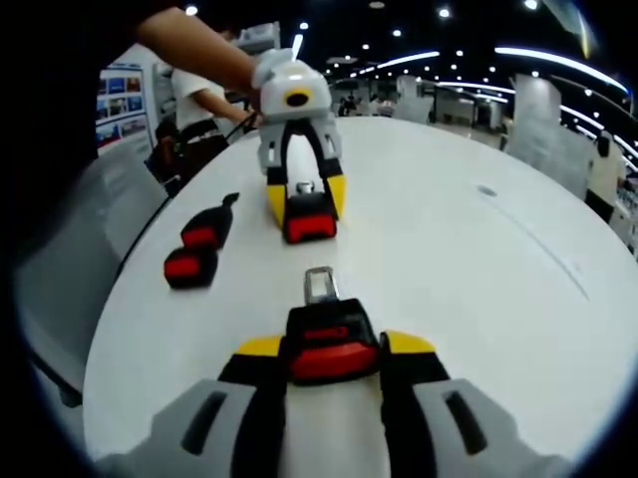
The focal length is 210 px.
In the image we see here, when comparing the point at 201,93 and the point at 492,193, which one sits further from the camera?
the point at 201,93

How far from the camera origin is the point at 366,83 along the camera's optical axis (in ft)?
15.33

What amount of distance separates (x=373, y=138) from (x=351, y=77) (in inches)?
238.67

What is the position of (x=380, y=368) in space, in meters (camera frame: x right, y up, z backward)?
(0.028, -0.064, -0.092)

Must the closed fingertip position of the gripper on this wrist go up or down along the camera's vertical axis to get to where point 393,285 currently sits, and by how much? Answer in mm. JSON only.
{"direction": "up", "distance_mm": 29}

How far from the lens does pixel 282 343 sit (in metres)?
0.10

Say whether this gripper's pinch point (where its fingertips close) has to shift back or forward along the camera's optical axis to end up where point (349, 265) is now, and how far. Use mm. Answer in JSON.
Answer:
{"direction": "forward", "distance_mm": 54}

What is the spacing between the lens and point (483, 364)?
0.302ft

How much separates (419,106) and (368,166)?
1274 millimetres

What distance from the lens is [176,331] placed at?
0.13 meters

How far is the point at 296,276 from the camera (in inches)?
6.88

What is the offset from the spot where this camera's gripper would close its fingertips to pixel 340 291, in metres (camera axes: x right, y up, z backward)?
(0.007, 0.025, -0.033)

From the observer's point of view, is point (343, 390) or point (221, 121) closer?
point (343, 390)

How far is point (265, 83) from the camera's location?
0.524ft

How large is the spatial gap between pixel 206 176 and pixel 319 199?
411 mm

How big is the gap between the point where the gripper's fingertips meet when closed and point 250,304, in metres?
0.07

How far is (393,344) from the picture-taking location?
89mm

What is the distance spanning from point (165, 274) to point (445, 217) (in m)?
0.31

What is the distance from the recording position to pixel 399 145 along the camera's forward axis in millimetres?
539

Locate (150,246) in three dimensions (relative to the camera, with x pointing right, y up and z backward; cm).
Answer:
(-26.6, -0.4, -23.4)

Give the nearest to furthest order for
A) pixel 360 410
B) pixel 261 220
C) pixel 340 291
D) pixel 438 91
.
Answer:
pixel 360 410 < pixel 340 291 < pixel 261 220 < pixel 438 91

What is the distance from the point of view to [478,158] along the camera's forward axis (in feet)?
1.54

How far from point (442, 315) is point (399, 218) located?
13.0cm

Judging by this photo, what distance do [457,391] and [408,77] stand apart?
21.632 ft

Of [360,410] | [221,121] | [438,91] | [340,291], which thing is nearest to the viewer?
[360,410]

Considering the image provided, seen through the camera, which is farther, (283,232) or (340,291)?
(283,232)

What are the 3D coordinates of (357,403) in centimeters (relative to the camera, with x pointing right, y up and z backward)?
(1.7, -8.9, -9.1)
